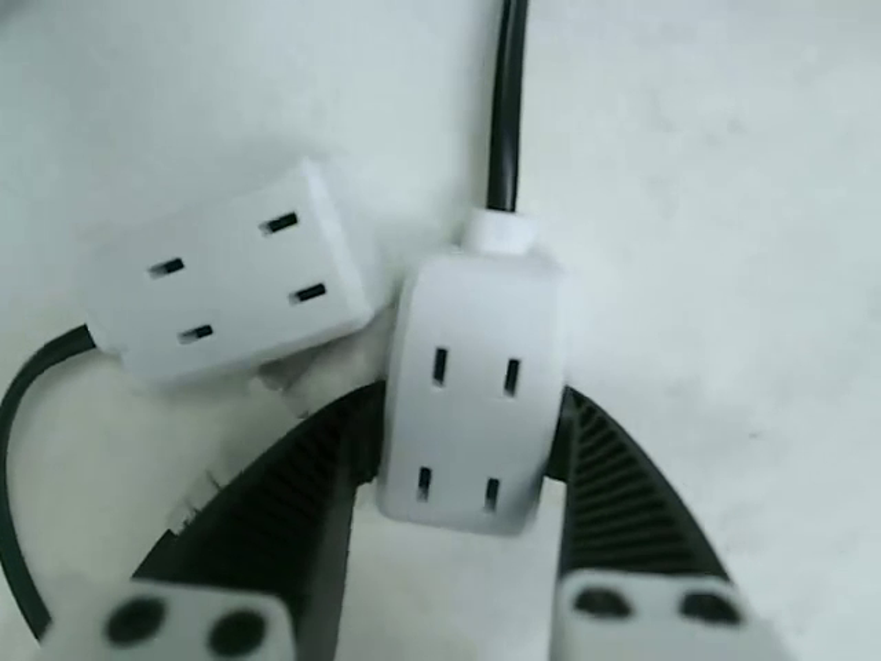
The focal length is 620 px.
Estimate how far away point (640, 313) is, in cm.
12.0
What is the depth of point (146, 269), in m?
0.114
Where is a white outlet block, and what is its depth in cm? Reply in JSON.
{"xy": [475, 346], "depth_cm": 11.2}
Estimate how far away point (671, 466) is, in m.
0.128
